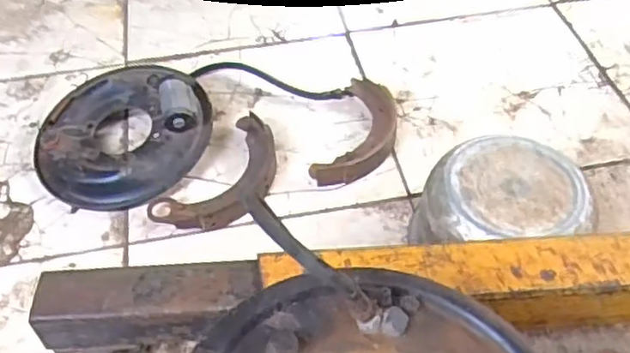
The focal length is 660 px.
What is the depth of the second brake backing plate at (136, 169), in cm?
99.8
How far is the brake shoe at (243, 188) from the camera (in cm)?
95.0
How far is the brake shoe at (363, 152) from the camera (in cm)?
101.3
